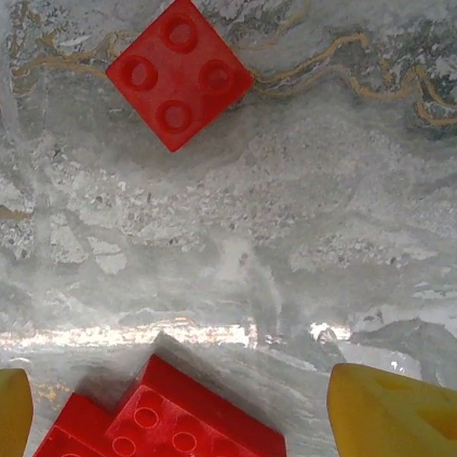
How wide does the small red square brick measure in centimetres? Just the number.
3.1

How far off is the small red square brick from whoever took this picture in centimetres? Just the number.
11.9

